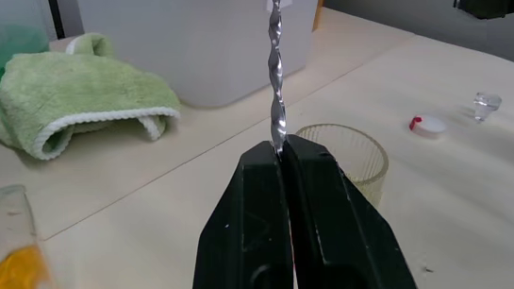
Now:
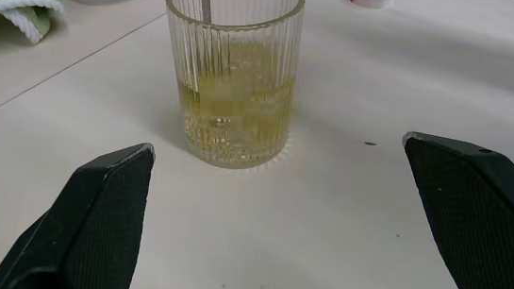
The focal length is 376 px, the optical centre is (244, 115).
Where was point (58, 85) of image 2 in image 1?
[173, 181]
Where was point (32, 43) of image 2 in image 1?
[152, 140]
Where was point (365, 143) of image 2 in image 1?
[426, 269]
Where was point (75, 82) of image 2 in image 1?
[187, 180]
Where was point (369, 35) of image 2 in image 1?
[426, 166]
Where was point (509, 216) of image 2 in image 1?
on the gripper
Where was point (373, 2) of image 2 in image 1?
[430, 134]
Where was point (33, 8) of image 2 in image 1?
[159, 116]
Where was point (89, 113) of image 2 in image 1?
[199, 210]
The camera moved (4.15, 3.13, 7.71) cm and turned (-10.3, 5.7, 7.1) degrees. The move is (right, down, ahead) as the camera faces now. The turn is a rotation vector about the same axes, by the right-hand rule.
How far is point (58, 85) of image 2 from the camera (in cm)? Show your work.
Match in image 1: (173, 181)
Lens distortion: small
Without the rotation = (173, 181) rotated by (10.3, -5.7, -7.1) degrees = (140, 124)
Disparity in x = 140 − 58 = 82 px
Pixels from centre = 140 − 244 = -104 px
Depth = (focal length × move right − pixels from centre × move ahead) ÷ disparity = (376 × 4.15 − (-104) × 7.71) ÷ 82 = (1560.4 − (-801.84)) ÷ 82 = 2362.24 ÷ 82 = 28.8 cm
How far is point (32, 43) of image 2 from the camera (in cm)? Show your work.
Match in image 1: (152, 140)
Lens distortion: small
Without the rotation = (152, 140) rotated by (10.3, -5.7, -7.1) degrees = (111, 86)
Disparity in x = 111 − 32 = 79 px
Pixels from centre = 111 − 244 = -133 px
Depth = (focal length × move right − pixels from centre × move ahead) ÷ disparity = (376 × 4.15 − (-133) × 7.71) ÷ 79 = (1560.4 − (-1025.43)) ÷ 79 = 2585.83 ÷ 79 = 32.7 cm
